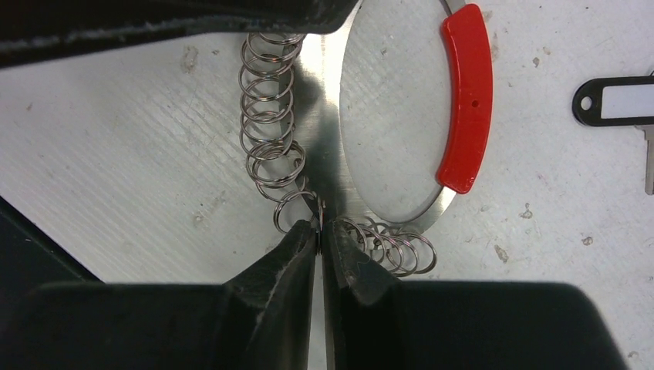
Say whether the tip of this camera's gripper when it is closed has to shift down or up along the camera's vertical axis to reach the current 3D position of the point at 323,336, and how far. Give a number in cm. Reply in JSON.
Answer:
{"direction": "down", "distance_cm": 6.2}

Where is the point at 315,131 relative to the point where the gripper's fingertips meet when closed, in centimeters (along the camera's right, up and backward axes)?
(-0.1, 4.2, -0.3)

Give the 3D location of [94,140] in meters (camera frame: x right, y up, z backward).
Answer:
(-0.104, 0.020, -0.150)

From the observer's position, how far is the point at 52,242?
160mm

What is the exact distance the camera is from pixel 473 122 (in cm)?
15.1

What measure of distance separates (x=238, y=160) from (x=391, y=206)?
7.5 centimetres

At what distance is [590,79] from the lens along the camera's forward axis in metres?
0.152

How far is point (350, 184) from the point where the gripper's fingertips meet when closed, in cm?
2.5

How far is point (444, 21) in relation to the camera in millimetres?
143

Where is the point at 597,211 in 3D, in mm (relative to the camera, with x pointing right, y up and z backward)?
(137, -14, -166)

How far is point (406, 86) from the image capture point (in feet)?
0.491

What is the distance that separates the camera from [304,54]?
0.144m

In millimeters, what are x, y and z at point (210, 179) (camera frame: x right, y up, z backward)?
(-53, 2, -155)

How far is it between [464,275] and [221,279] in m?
0.123

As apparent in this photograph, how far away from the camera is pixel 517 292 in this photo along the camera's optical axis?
0.033 m

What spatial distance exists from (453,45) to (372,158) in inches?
2.35

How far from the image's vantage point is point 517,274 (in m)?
0.172

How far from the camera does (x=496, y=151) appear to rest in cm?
15.8

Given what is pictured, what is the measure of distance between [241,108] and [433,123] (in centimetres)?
8.7

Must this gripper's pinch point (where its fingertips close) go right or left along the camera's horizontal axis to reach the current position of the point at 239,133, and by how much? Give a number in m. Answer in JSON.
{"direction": "left", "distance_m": 0.035}

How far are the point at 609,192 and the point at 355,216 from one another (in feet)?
0.417

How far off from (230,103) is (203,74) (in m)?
0.017
